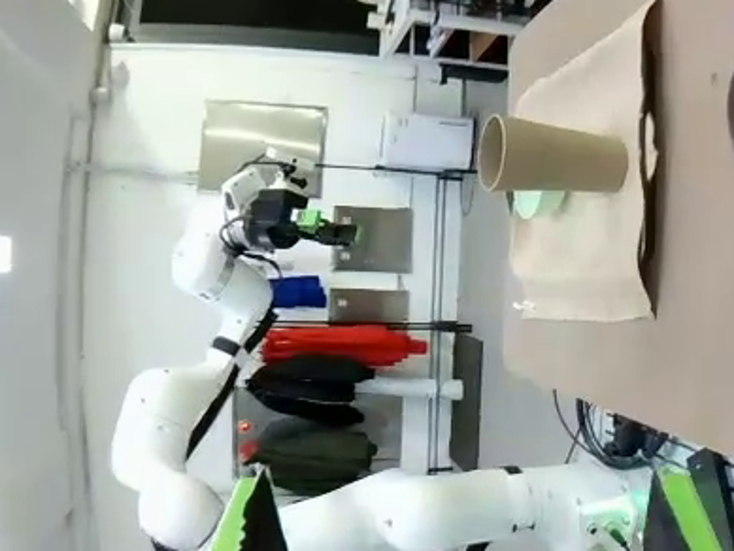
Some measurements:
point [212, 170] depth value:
4.17 meters.
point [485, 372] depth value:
3.87 meters.
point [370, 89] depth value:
4.26 meters.
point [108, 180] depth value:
4.08 meters.
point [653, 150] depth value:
0.67 meters.
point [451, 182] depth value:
4.37 meters.
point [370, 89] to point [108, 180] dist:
1.75 meters.
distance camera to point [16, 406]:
3.11 meters.
